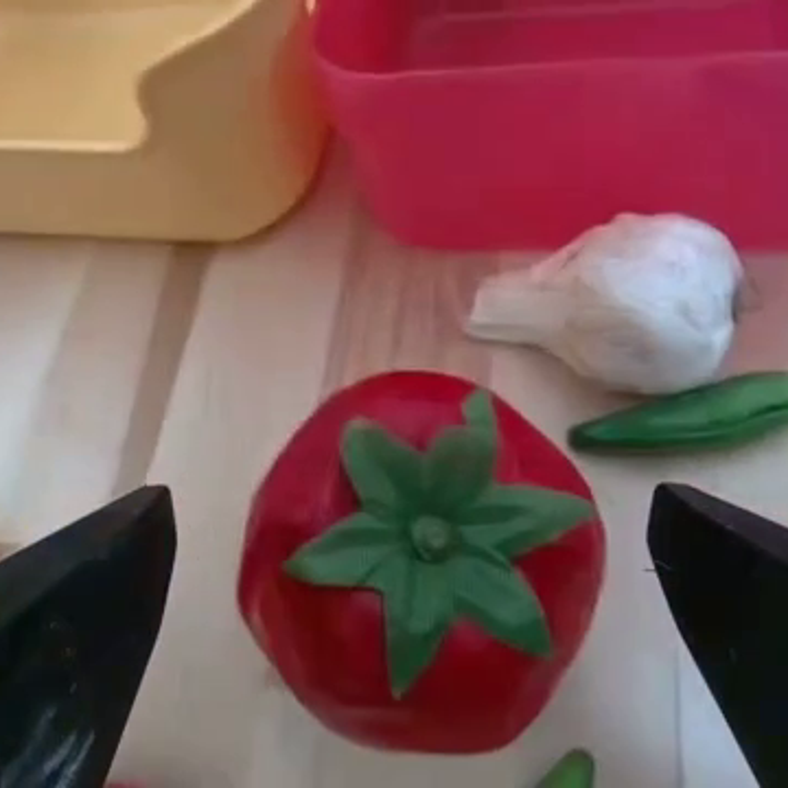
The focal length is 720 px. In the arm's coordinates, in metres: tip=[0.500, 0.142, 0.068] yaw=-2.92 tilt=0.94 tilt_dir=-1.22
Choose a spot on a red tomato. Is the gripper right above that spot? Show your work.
Red tomato: at (473, 701)
Where the gripper would land: (420, 530)
Gap right in the image ≈ 0.006 m
Gap up in the image ≈ -0.023 m
Image right, in the arm's axes = (cos(yaw), sin(yaw)) = (cos(-2.92), sin(-2.92)) = (-0.976, -0.220)
Image up, in the arm's axes = (-sin(yaw), cos(yaw)) = (0.220, -0.976)
Move = gap right * image right + gap up * image up = 0.006 * (-0.976, -0.220) + (-0.023) * (0.220, -0.976) = (-0.011, 0.021) m
Goal = tip + move = (0.500, 0.142) + (-0.011, 0.021) = (0.489, 0.163) m
Length of the move = sqrt((-0.011)^2 + 0.021^2) = 0.024 m
Lined up (within 0.02 m)? 0.024 >= 0.02, so no
